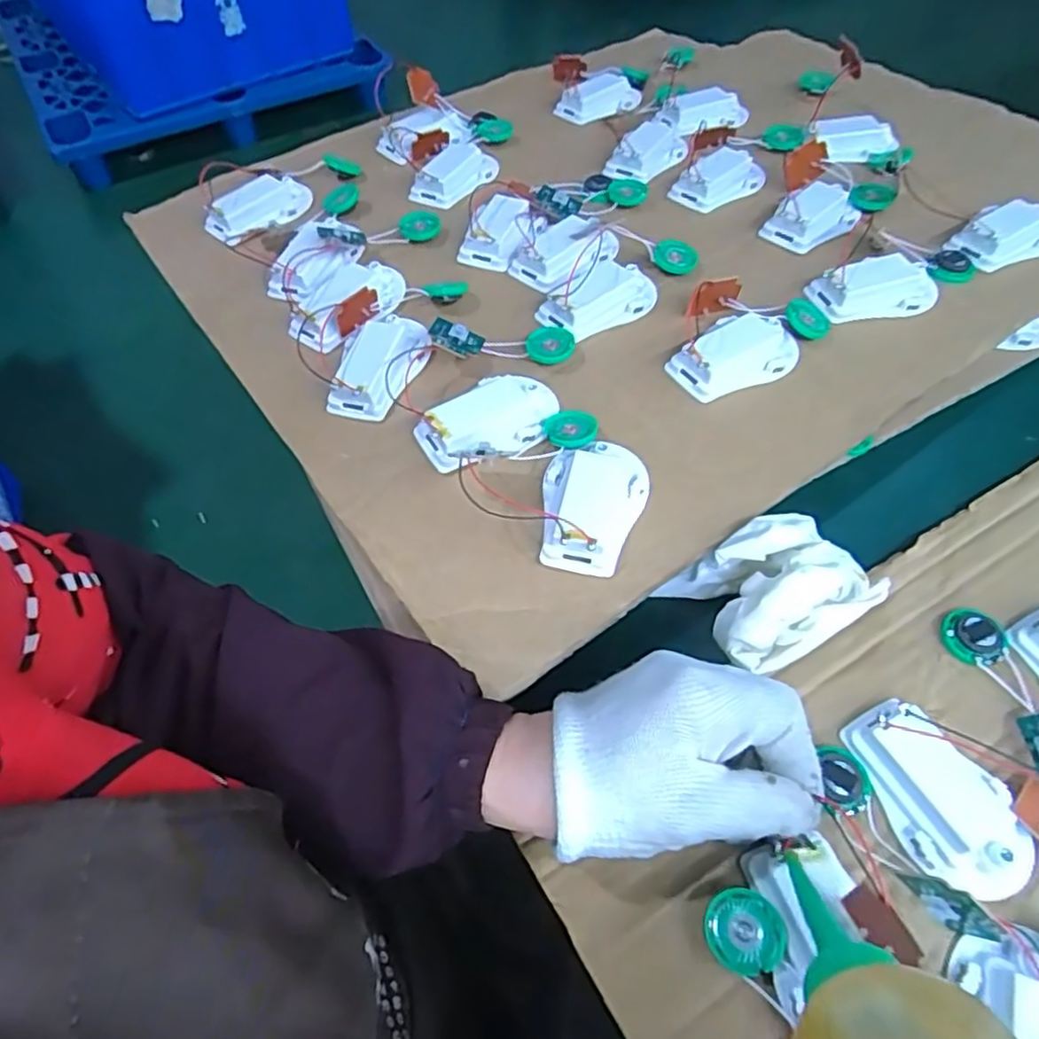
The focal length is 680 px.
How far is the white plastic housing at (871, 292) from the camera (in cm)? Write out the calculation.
Opposite edges: (808, 299), (934, 280)
Actual size ≈ 7.9 cm
Size in pixels = √((934 − 808)² + (299 − 280)²) = 127 px
Distance = focal length × actual size / size in pixels = 680 × 7.9 / 127 = 42.3 cm
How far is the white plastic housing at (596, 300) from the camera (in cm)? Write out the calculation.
Opposite edges: (541, 325), (634, 265)
Actual size ≈ 7.0 cm
Size in pixels = √((634 − 541)² + (325 − 265)²) = 111 px
Distance = focal length × actual size / size in pixels = 680 × 7.0 / 111 = 42.9 cm
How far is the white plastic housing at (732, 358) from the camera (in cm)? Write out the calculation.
Opposite edges: (668, 375), (793, 336)
Actual size ≈ 7.6 cm
Size in pixels = √((793 − 668)² + (375 − 336)²) = 131 px
Distance = focal length × actual size / size in pixels = 680 × 7.6 / 131 = 39.5 cm
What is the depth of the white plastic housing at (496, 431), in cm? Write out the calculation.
Opposite edges: (428, 459), (551, 389)
Actual size ≈ 7.9 cm
Size in pixels = √((551 − 428)² + (459 − 389)²) = 142 px
Distance = focal length × actual size / size in pixels = 680 × 7.9 / 142 = 37.8 cm
